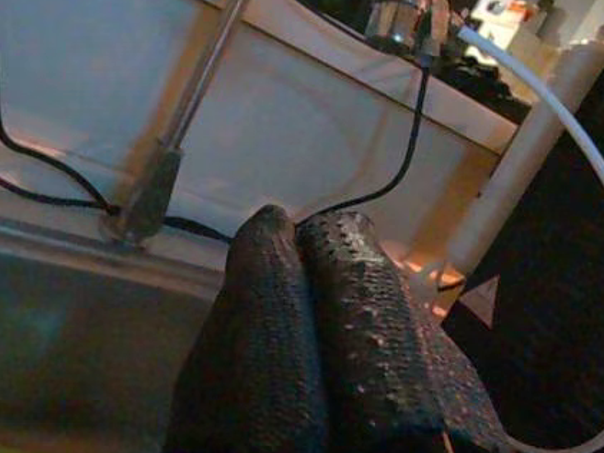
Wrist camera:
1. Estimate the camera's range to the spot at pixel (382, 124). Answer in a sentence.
The distance between the camera and the spot at pixel (382, 124) comes out to 57.0 centimetres.
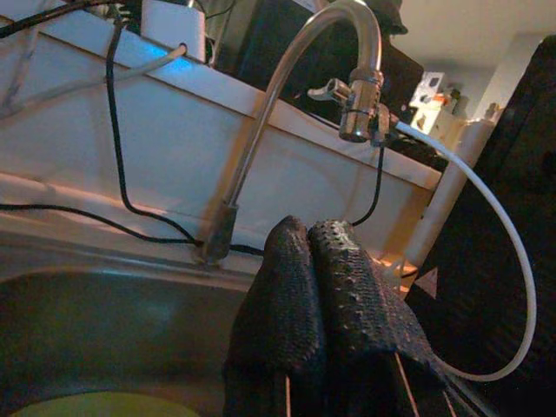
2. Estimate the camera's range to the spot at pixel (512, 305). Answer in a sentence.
The distance between the camera and the spot at pixel (512, 305) comes out to 40.8 centimetres.
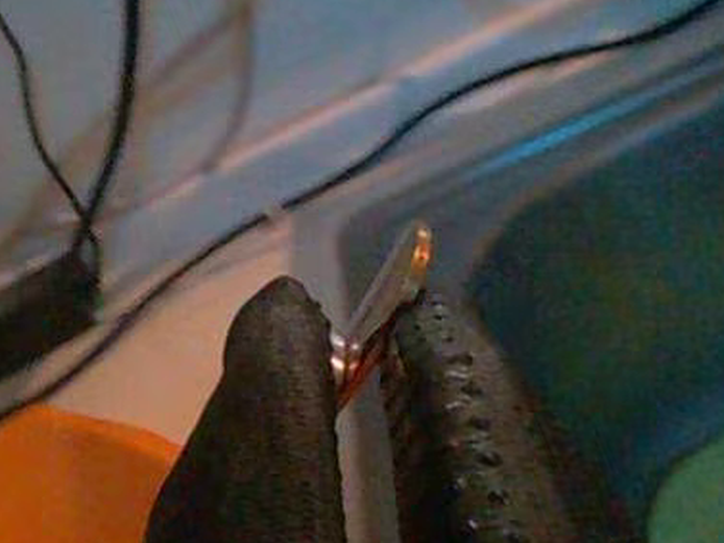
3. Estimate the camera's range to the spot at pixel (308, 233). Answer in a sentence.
The distance between the camera and the spot at pixel (308, 233) comes out to 38.7 centimetres.
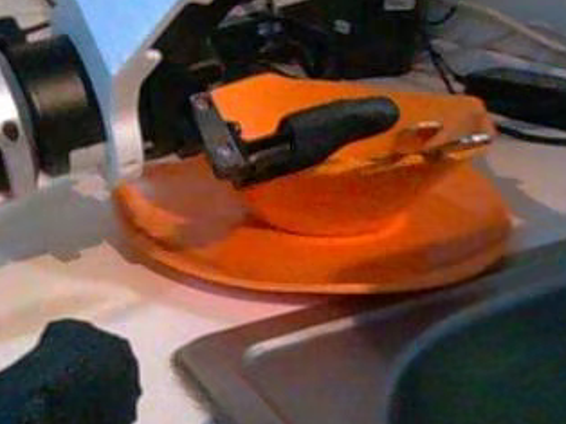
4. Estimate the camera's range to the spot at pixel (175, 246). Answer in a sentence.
The distance between the camera and the spot at pixel (175, 246) comes out to 39.6 centimetres.
